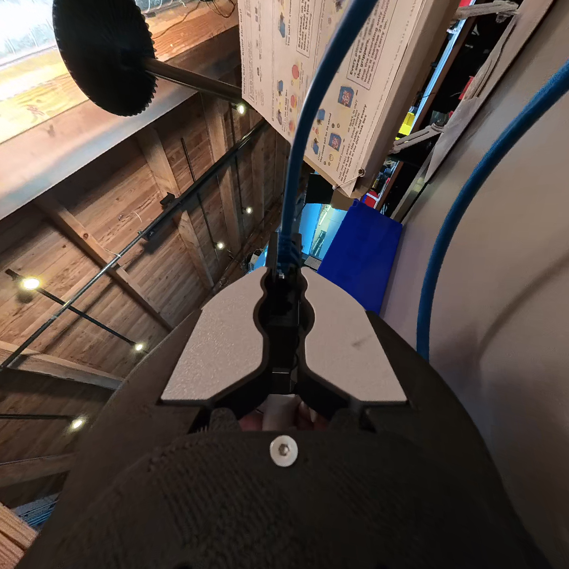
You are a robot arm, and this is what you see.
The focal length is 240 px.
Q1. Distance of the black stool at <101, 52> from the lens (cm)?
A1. 87.5 centimeters.

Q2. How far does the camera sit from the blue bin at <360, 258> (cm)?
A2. 37.6 centimeters.

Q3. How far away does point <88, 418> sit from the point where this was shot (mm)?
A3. 3925 millimeters.

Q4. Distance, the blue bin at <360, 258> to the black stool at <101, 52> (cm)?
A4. 123.6 centimeters.

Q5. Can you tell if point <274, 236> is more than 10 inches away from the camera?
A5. Nope.

